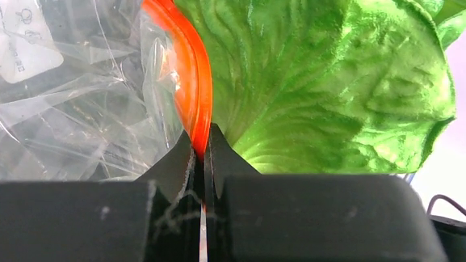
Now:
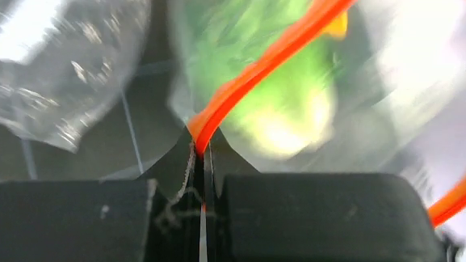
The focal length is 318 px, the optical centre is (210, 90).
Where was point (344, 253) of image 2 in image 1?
on the gripper
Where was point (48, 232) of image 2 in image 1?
on the gripper
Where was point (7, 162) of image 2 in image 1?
out of view
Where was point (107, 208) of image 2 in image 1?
on the gripper
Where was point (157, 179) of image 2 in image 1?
on the gripper
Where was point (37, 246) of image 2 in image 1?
on the gripper
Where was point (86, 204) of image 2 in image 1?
on the gripper
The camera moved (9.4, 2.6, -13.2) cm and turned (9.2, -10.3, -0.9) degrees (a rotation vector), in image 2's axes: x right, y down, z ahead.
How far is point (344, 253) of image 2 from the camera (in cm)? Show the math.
Same point in image 1: it moves with the camera, so can't triangulate
Depth ≈ 2.9 cm
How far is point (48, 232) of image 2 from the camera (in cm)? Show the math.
Same point in image 1: it moves with the camera, so can't triangulate
Depth ≈ 3.1 cm
